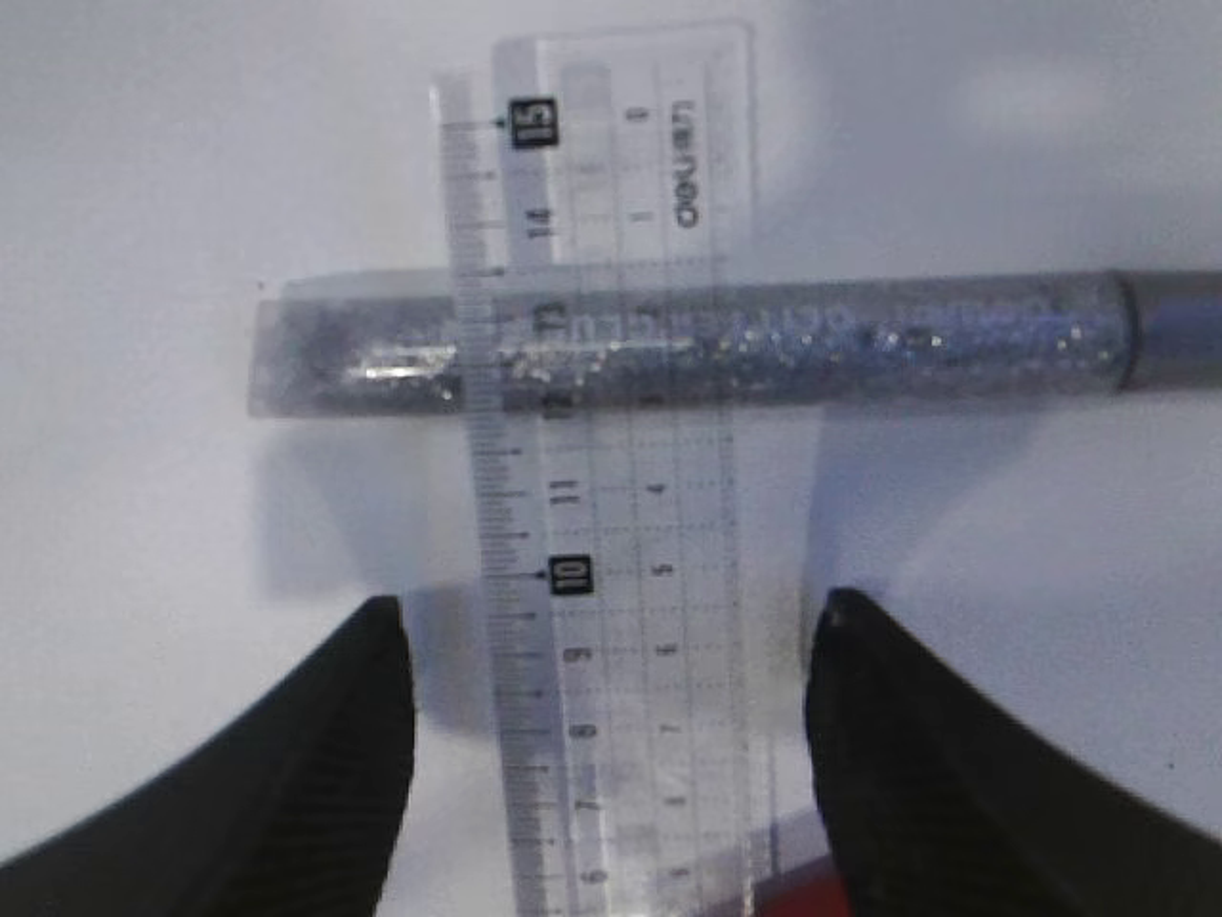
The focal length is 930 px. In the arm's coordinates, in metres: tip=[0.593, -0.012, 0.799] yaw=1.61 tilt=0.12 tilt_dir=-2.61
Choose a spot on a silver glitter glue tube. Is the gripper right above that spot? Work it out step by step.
Silver glitter glue tube: pixel (688, 344)
Going straight down, the gripper lands at: (606, 618)
Offset right in the image ≈ 0.009 m
Offset up in the image ≈ 0.037 m
Image right, in the arm's axes = (cos(yaw), sin(yaw)) = (cos(1.61), sin(1.61)) = (-0.039, 0.999)
Image up, in the arm's axes = (-sin(yaw), cos(yaw)) = (-0.999, -0.039)
Move = offset right × image right + offset up × image up = 0.009 × (-0.039, 0.999) + 0.037 × (-0.999, -0.039) = (-0.037, 0.008) m
Goal = tip + move = (0.593, -0.012) + (-0.037, 0.008) = (0.556, -0.004) m
Distance to move = √((-0.037)² + 0.008²) = 0.038 m
Lined up (within 0.02 m)? 0.038 ≥ 0.02, so no
